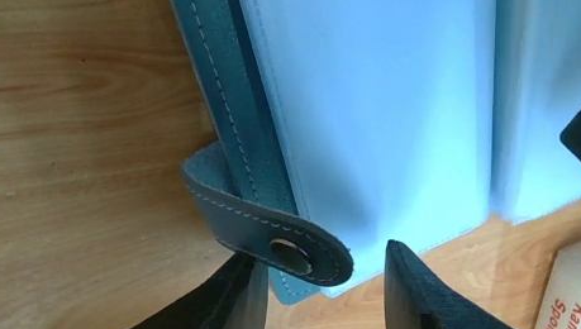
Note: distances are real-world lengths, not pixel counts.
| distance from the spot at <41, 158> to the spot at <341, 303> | 4.1 inches |
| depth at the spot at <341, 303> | 7.1 inches |
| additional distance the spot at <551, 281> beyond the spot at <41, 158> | 3.9 inches |
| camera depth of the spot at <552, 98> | 5.6 inches |
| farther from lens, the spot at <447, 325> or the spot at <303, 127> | the spot at <303, 127> |
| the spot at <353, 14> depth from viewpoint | 4.6 inches |
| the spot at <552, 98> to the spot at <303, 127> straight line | 2.8 inches |
